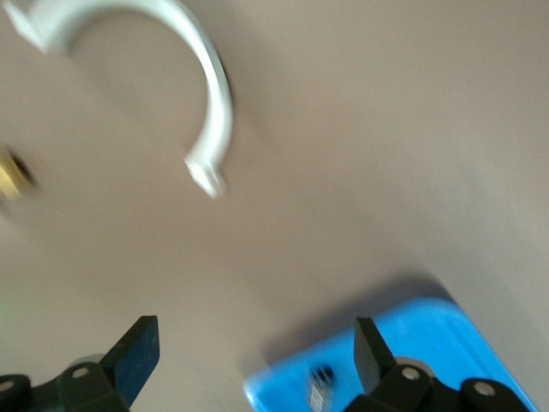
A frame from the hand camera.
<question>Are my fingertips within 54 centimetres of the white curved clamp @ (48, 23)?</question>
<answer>Yes</answer>
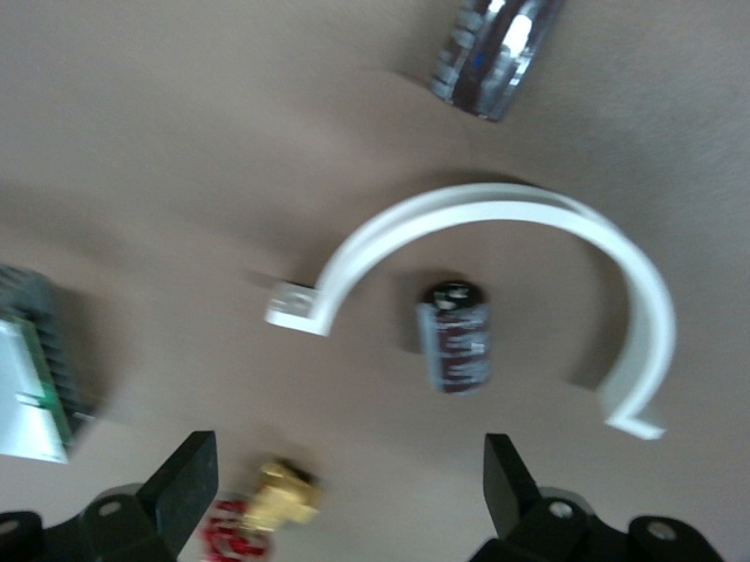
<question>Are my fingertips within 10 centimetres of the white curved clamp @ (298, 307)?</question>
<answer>Yes</answer>
